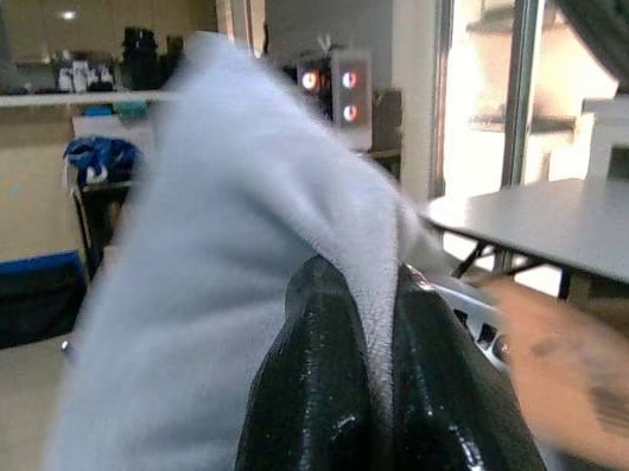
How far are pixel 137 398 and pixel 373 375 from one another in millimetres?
65

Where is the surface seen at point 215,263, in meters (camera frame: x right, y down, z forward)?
(-0.024, 0.007, 0.115)

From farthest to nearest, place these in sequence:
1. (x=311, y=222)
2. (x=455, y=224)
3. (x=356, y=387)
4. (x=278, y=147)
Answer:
(x=455, y=224)
(x=278, y=147)
(x=311, y=222)
(x=356, y=387)

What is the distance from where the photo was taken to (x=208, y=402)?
0.105 metres

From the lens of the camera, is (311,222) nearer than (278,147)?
Yes

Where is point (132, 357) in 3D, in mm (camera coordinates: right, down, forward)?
(-43, 29, 114)

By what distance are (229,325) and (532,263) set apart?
810 mm

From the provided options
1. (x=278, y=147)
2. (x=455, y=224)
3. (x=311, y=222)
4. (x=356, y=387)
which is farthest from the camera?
(x=455, y=224)

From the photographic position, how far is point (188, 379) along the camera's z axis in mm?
107

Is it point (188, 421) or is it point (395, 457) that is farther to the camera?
point (188, 421)

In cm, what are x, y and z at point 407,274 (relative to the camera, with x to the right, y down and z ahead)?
(1.5, 0.6, 7.8)

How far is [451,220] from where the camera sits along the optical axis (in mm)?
953

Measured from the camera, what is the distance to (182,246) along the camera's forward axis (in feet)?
0.399

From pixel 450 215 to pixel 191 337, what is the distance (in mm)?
927

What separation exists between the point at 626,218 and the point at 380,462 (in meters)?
1.037

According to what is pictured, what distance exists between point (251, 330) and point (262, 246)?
0.063 ft

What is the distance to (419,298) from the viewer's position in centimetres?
7.0

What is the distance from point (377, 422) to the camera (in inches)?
2.53

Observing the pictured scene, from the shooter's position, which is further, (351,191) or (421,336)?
(351,191)

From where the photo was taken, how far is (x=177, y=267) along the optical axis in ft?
0.393

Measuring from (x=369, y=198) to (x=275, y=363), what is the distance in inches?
1.59

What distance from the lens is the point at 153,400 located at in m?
0.106

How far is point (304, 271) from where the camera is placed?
0.272 ft
